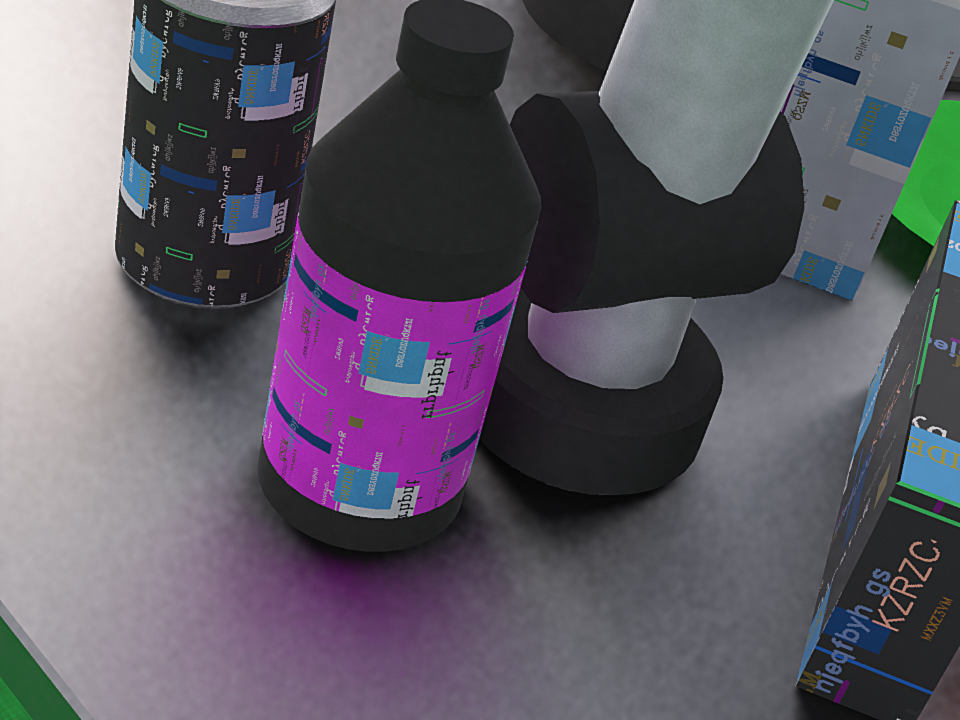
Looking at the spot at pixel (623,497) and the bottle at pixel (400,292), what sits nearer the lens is the bottle at pixel (400,292).
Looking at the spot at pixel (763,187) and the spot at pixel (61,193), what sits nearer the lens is the spot at pixel (763,187).
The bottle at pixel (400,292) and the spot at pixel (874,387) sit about 24 centimeters from each other.
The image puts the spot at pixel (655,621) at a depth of 51 centimeters.
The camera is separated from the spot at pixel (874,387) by 61 centimeters.
